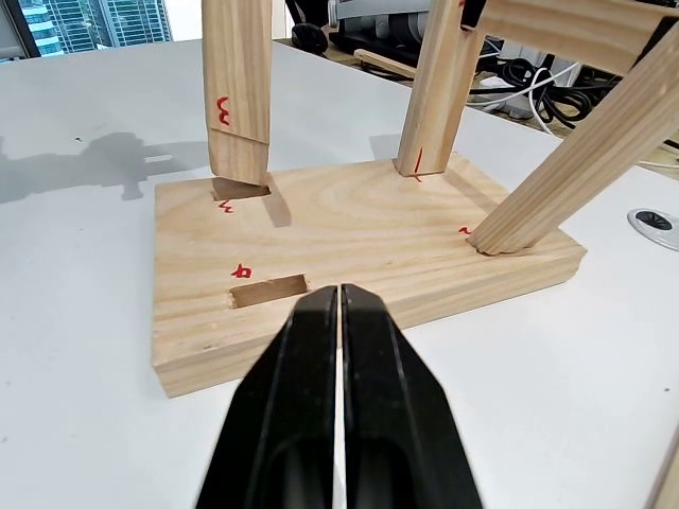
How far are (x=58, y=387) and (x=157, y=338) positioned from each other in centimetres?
5.3

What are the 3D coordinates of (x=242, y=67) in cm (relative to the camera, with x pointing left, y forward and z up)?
(5.1, 16.9, 10.8)

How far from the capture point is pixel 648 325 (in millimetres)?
185

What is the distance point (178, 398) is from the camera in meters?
0.14

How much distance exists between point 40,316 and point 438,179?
25.2cm

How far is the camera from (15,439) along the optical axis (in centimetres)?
12.0

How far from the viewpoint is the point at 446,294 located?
162mm

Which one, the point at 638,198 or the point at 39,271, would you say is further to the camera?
the point at 638,198

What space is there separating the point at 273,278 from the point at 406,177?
5.39 inches

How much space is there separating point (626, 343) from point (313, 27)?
721mm

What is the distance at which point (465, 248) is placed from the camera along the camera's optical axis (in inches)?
7.12

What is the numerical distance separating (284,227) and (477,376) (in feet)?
0.42

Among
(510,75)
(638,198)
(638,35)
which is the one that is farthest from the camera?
(510,75)

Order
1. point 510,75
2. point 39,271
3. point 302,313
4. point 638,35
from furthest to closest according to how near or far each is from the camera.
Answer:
point 510,75 > point 39,271 > point 638,35 > point 302,313

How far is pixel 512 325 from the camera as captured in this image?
0.18 metres

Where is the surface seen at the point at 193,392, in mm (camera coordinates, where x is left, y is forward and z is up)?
(62, 138, -51)

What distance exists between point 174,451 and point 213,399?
2.2cm

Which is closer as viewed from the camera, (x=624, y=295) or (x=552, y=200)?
(x=552, y=200)

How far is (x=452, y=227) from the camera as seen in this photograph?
19.6cm

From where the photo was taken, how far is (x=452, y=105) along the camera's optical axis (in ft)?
0.73

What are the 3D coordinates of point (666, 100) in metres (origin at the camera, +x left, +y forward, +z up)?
(-0.117, 0.112, 0.062)

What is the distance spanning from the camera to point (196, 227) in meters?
0.18

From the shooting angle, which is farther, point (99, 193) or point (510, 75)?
point (510, 75)
